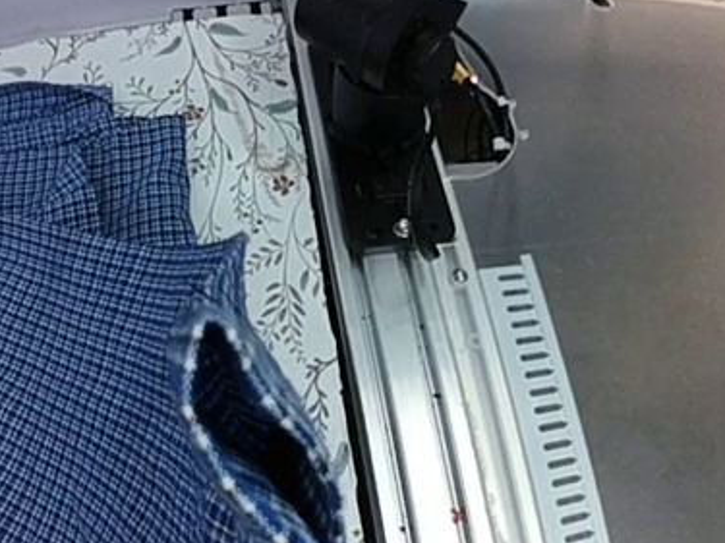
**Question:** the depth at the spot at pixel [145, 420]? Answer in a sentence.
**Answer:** In this image, the depth of the spot at pixel [145, 420] is roughly 31.9 centimeters.

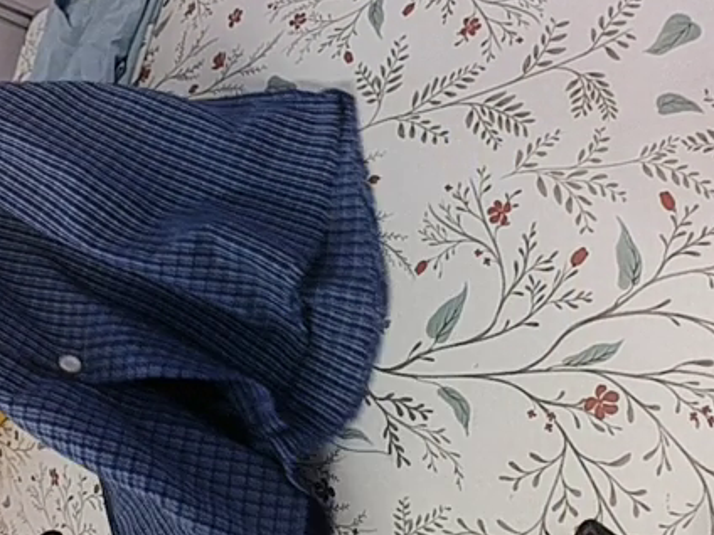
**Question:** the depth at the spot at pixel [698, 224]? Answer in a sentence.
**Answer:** In this image, the depth of the spot at pixel [698, 224] is roughly 22.9 centimeters.

